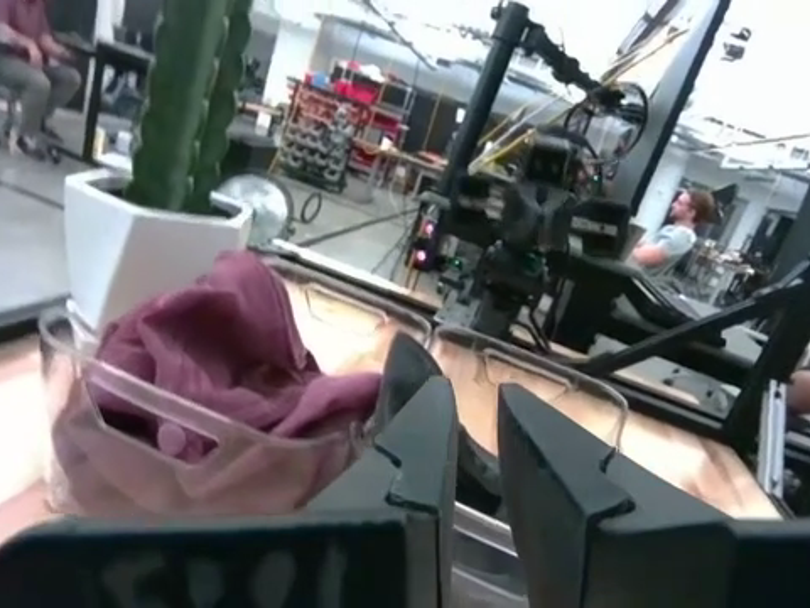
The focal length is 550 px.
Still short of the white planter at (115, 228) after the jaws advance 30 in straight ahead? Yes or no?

no

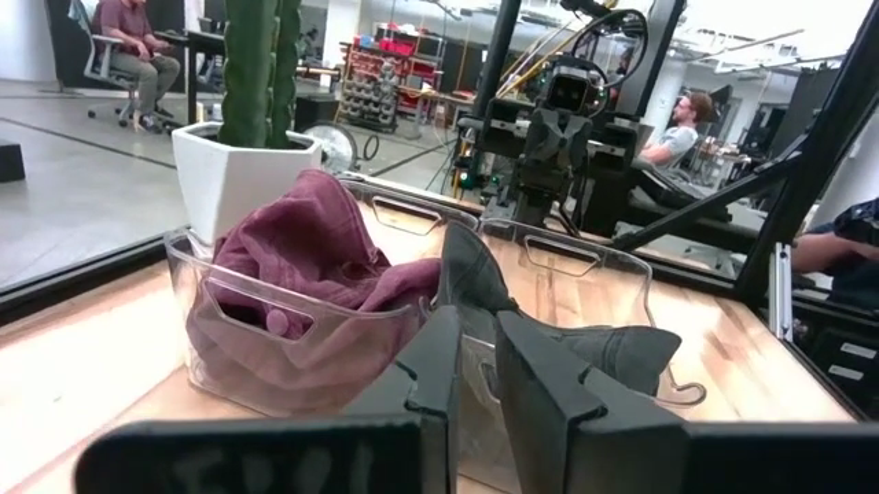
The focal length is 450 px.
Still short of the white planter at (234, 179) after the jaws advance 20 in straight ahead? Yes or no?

no

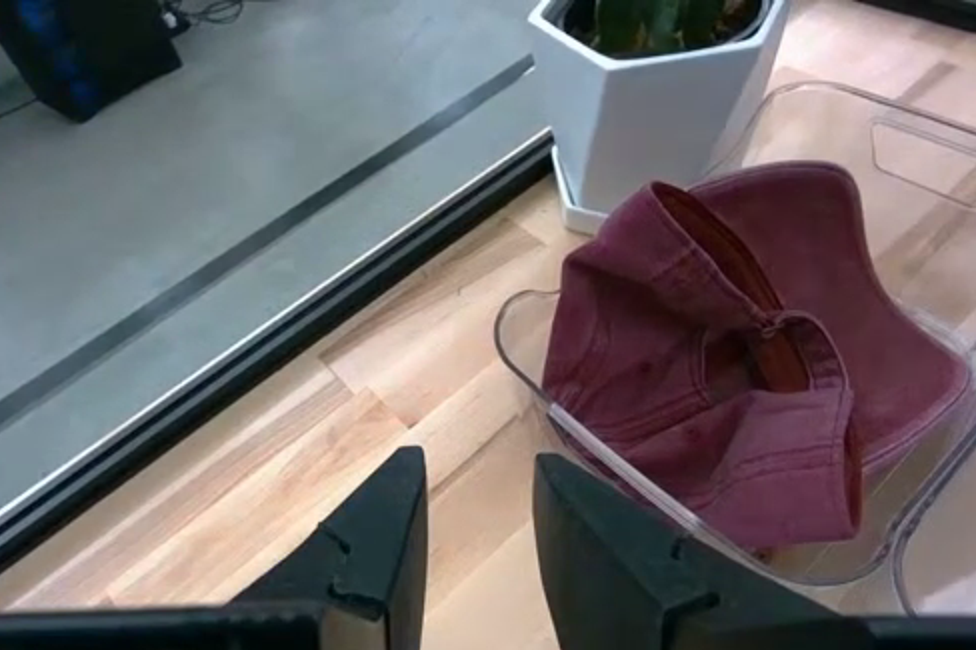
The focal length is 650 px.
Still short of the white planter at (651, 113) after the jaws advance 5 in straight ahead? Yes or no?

yes

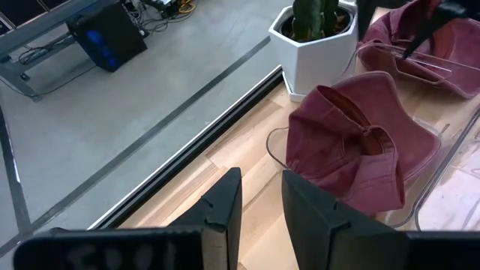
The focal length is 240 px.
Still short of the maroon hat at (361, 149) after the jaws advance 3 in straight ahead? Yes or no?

yes

